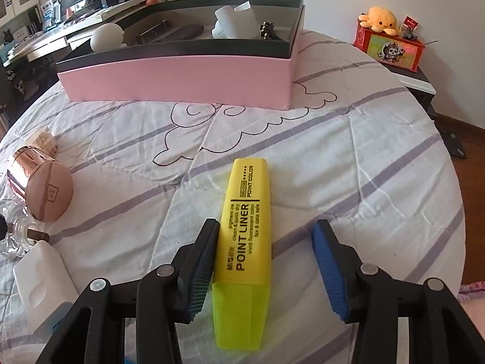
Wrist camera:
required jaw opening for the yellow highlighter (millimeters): 23
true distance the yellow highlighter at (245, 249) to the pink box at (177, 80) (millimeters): 156
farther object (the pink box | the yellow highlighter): pink box
